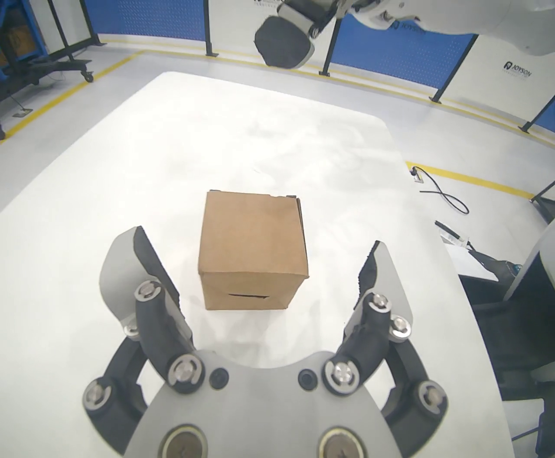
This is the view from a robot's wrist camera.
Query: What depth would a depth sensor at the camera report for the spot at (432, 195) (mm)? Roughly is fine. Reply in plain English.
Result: Somewhere near 1352 mm.
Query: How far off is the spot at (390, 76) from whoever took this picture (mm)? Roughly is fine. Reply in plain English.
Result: Maybe 2386 mm.
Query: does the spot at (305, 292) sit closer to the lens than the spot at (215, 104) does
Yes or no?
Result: yes
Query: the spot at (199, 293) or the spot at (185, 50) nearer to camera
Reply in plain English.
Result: Pretty sure it's the spot at (199, 293).
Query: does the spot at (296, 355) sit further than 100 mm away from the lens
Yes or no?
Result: yes
